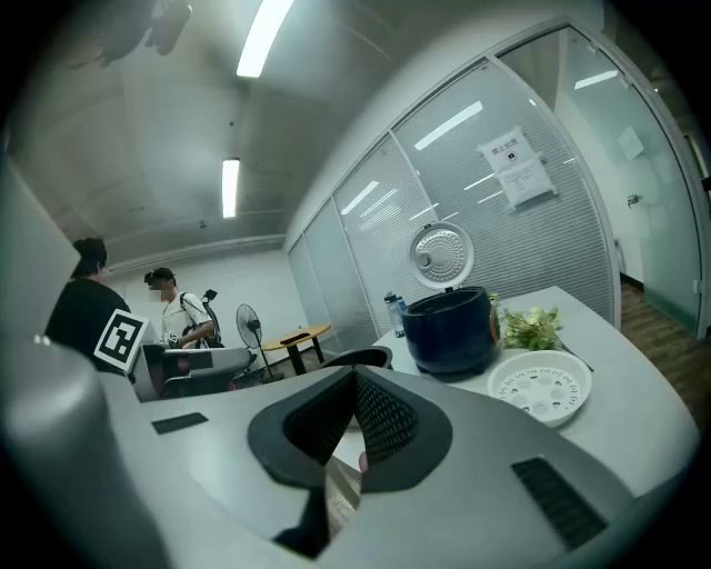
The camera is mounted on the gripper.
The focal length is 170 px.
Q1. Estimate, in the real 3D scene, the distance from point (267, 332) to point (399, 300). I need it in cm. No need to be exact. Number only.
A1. 308

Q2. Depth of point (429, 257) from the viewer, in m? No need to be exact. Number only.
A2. 0.63

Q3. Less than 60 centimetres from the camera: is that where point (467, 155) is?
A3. No

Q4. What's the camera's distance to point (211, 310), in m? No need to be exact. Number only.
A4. 1.35

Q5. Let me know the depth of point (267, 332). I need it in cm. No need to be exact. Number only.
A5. 315

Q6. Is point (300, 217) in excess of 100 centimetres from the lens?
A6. Yes

